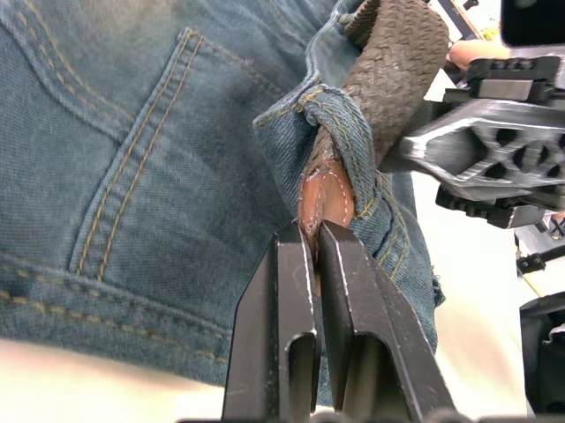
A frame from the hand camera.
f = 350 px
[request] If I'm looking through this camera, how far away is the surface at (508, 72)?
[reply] The camera is 13.4 centimeters from the surface at (508, 72).
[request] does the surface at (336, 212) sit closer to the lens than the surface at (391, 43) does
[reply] yes
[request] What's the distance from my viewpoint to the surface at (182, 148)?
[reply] About 13.8 centimeters from the camera.
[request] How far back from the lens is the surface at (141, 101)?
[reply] Roughly 13.9 centimeters.
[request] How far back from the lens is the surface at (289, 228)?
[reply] That's 9.1 centimeters.
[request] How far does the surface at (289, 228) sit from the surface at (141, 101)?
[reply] About 8.9 centimeters, straight-line.
